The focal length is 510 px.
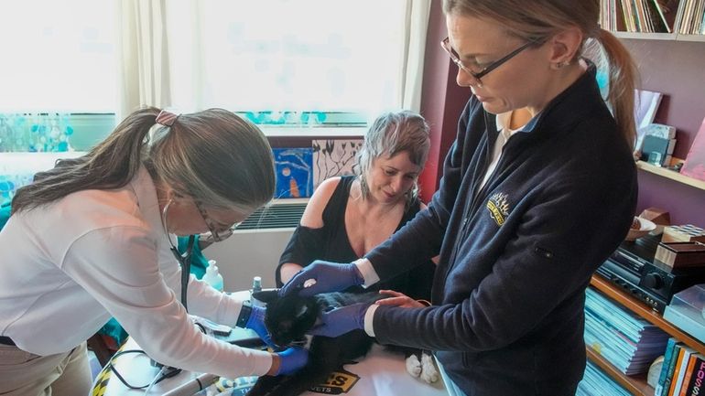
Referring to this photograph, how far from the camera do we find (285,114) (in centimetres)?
232

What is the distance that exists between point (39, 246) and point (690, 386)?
1.66 meters

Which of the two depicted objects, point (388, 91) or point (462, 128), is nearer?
point (462, 128)

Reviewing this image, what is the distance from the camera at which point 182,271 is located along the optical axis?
1033mm

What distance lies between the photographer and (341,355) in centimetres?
108

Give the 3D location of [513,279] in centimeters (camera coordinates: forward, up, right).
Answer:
(84, -14, 27)

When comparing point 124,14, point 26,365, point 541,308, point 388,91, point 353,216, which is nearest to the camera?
point 541,308

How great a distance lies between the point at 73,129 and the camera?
7.10 ft

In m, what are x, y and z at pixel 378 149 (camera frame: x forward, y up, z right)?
(1.52, 0.15, 0.08)

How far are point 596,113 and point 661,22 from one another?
103 centimetres

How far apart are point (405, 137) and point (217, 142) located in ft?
2.45

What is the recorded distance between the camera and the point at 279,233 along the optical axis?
235 cm

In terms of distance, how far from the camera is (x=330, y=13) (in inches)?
86.7

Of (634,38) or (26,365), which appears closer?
(26,365)

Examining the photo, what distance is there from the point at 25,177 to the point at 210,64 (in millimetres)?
891

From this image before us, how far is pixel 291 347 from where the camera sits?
3.56 ft

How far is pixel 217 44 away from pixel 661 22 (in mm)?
1622

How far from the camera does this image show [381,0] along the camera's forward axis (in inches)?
87.9

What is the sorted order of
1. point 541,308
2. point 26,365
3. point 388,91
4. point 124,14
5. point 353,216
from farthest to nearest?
point 388,91 → point 124,14 → point 353,216 → point 26,365 → point 541,308

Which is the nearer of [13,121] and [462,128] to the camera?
[462,128]

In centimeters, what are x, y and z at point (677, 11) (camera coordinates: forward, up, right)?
(151, 56, 97)

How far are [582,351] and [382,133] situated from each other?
801mm

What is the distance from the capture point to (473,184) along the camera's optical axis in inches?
41.1
